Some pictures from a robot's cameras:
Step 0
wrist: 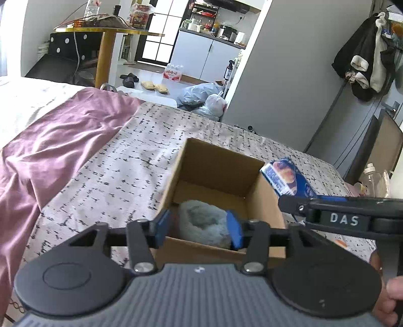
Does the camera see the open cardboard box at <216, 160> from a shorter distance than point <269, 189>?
no

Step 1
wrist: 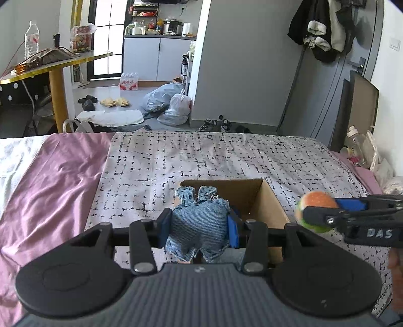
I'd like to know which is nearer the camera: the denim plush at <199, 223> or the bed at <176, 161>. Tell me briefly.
The denim plush is the nearer one.

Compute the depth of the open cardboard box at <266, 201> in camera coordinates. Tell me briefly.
It's about 30.8 cm away.

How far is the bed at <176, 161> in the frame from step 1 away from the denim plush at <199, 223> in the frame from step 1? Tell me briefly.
Straight line: 37.1 cm.

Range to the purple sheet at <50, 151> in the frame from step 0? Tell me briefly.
Roughly 31.9 cm.

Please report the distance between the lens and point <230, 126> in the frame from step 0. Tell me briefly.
64.3 cm from the camera.

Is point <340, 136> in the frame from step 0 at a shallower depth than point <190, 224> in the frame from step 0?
no

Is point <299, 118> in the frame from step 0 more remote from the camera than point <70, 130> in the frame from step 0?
yes

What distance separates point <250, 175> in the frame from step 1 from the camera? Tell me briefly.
It's 49.7 cm away.

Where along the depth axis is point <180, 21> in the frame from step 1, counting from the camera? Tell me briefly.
About 209.2 cm from the camera.

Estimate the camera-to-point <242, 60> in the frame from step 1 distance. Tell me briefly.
Point <242, 60> in the frame from step 1 sits about 131.3 cm away.

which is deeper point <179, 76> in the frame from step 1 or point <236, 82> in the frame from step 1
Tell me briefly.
Point <179, 76> in the frame from step 1 is the farther one.

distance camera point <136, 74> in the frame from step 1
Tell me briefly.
Its depth is about 218.1 cm.

